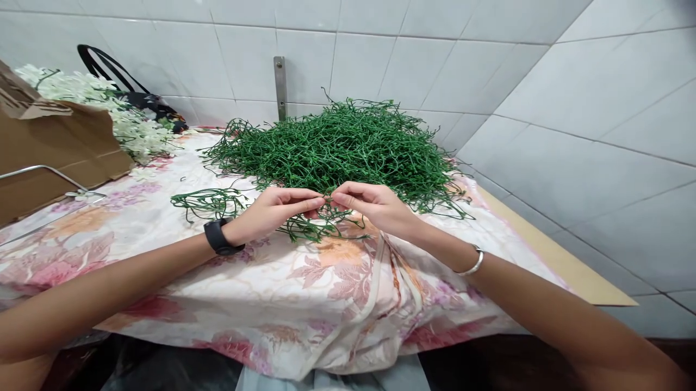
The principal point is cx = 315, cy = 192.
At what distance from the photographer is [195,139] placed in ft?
1.757

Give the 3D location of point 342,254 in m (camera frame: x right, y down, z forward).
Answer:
(0.034, 0.105, 0.220)

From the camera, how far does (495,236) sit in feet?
0.866

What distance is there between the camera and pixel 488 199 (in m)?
0.354

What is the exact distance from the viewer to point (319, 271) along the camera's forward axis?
0.664 ft

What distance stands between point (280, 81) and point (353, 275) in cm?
65.6

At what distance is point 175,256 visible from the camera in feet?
0.535

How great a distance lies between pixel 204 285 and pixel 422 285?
0.794 ft

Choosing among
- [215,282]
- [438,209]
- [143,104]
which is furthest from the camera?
[143,104]

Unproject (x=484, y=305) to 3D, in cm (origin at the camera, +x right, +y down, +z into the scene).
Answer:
(18.7, 16.6, 19.0)

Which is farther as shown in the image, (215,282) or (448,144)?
(448,144)

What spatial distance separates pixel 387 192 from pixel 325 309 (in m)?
0.196

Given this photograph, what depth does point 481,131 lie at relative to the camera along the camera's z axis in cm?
59.8

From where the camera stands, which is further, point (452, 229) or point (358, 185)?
point (452, 229)

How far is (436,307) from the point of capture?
191 millimetres

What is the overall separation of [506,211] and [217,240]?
1.583ft

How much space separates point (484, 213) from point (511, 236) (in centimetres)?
5.6

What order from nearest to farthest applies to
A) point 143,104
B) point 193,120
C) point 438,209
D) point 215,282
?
point 215,282 → point 438,209 → point 143,104 → point 193,120

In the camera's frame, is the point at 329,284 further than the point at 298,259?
No

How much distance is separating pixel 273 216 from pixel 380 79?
0.609 meters

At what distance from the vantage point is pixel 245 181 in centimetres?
35.9

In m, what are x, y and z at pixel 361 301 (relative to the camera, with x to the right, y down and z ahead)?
(0.049, 0.158, 0.186)

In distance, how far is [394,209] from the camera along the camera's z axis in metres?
0.181
